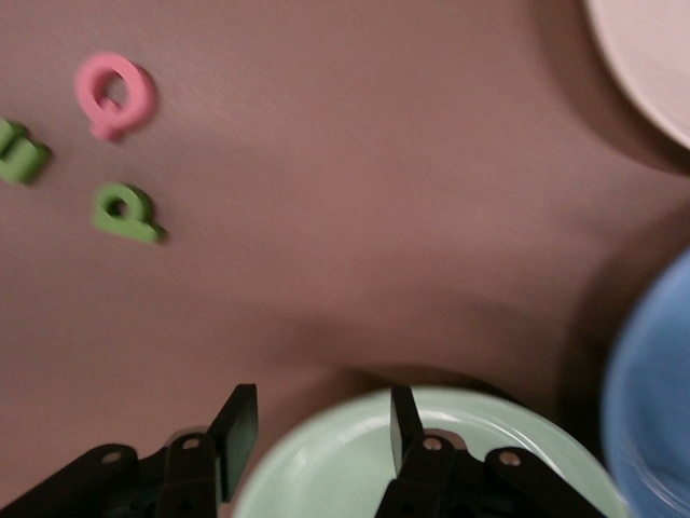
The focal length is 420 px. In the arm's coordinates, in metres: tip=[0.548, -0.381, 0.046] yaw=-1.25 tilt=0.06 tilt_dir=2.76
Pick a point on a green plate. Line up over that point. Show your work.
Green plate: at (329, 469)
Going straight down, the gripper lands at: (332, 369)
Gap right in the image ~ -0.003 m
Gap up in the image ~ -0.055 m
Image right, in the arm's axes = (cos(yaw), sin(yaw)) = (cos(-1.25), sin(-1.25)) = (0.315, -0.949)
Image up, in the arm's axes = (-sin(yaw), cos(yaw)) = (0.949, 0.315)
Move = gap right * image right + gap up * image up = -0.003 * (0.315, -0.949) + (-0.055) * (0.949, 0.315) = (-0.053, -0.014) m
Target = tip + move = (0.548, -0.381) + (-0.053, -0.014) = (0.495, -0.395) m
Length of the move = sqrt((-0.053)**2 + (-0.014)**2) = 0.055 m
Lined up to begin with (within 0.02 m)? 0.055 >= 0.02, so no
